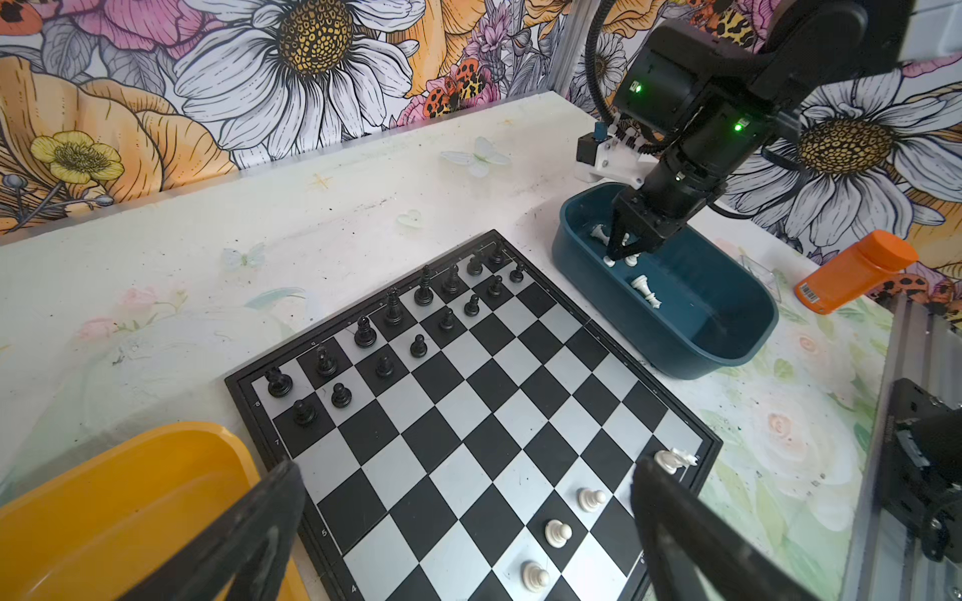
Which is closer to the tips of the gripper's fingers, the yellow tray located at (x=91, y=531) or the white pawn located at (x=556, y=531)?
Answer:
The white pawn.
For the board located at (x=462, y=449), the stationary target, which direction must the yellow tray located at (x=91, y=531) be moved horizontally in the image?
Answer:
Right.
